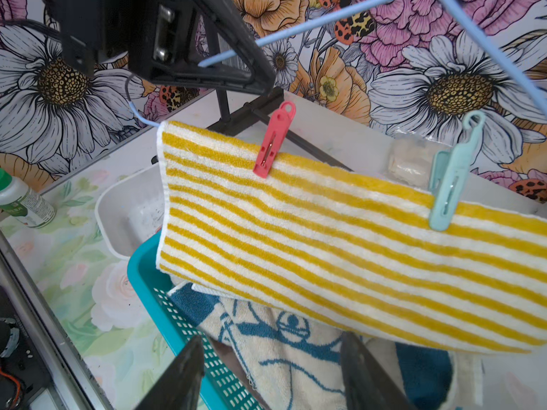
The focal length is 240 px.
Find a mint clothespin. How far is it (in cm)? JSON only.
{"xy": [451, 162], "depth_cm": 14.3}
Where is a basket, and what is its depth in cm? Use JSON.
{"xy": [224, 394], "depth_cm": 23.0}
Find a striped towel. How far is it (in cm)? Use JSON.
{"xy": [317, 240], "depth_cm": 19.6}
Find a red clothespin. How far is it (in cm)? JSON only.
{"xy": [283, 115], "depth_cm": 15.6}
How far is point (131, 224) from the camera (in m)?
0.45
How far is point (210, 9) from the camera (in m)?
0.13
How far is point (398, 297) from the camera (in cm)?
19.5
